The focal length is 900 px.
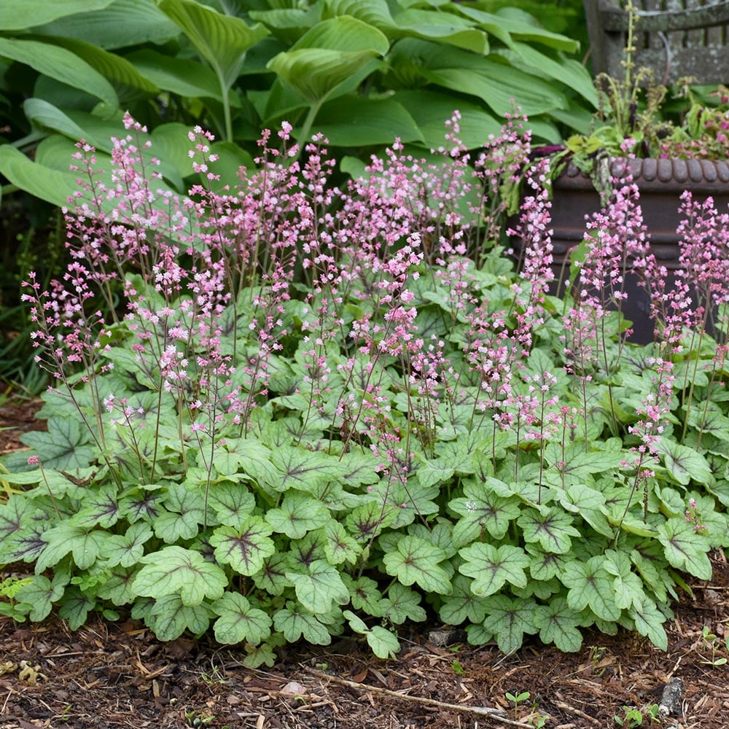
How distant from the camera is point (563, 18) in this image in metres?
6.01

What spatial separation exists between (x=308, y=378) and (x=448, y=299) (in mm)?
870

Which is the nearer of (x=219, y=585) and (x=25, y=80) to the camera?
(x=219, y=585)

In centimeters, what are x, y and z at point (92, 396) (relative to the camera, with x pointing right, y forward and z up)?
(-80, 264, -10)

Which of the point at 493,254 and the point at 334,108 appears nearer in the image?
the point at 493,254

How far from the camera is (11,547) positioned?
235cm

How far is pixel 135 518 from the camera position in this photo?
89.8 inches

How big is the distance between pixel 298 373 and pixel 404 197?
2.64 ft

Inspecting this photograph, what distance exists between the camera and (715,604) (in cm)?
248

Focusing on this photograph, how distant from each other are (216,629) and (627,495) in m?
1.10

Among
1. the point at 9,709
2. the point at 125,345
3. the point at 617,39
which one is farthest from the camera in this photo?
the point at 617,39

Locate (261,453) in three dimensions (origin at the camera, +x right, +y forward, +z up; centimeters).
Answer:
(-26, 228, -23)

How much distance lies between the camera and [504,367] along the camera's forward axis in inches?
92.6

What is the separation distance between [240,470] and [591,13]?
374 cm

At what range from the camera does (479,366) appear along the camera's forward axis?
2.51 meters

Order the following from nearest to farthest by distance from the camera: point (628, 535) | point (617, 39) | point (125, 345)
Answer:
point (628, 535), point (125, 345), point (617, 39)

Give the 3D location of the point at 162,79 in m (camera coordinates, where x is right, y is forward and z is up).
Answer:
(-0.97, 4.32, 1.37)

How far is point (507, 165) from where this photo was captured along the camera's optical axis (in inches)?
158

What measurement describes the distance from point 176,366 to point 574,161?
7.83ft

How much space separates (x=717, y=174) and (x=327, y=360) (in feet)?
6.67

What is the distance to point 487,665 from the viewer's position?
2.23 meters

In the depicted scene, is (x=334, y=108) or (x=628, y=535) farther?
(x=334, y=108)

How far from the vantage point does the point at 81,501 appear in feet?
7.89
